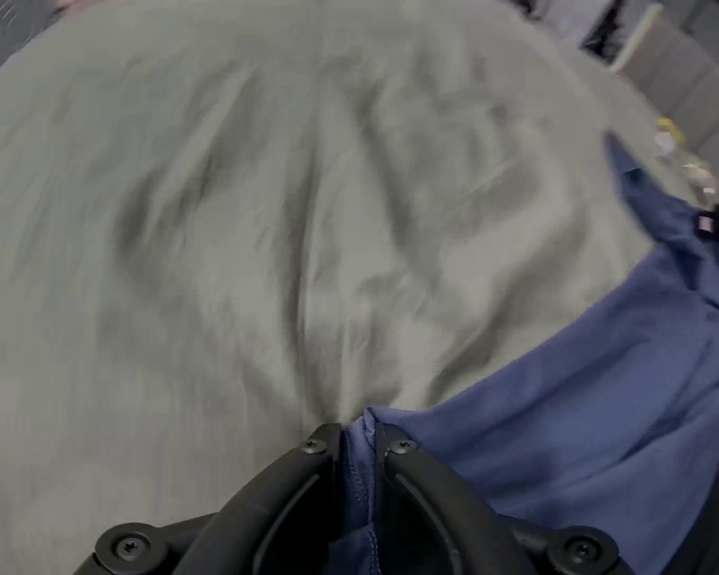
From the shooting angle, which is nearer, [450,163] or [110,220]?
[110,220]

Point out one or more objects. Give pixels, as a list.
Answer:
- shirt (590, 410)

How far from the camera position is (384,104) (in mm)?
165

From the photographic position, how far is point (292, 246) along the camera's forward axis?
0.394 ft

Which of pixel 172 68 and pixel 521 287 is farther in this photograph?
pixel 172 68

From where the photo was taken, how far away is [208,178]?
0.12 metres

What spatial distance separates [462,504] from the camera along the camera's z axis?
0.187ft

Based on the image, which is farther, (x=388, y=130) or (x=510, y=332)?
(x=388, y=130)

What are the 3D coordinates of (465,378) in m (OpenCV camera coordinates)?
(0.045, 0.038, 0.118)

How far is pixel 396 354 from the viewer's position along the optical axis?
0.386ft

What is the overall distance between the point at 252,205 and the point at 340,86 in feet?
0.36

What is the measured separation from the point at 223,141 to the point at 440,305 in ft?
0.43

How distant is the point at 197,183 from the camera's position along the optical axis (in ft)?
0.40

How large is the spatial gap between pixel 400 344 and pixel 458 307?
0.095 ft

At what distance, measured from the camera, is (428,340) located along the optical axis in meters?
0.12

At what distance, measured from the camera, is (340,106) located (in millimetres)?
156

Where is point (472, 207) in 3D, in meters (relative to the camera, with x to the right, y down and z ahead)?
(0.058, -0.041, 0.145)

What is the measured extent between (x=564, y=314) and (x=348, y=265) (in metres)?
0.11
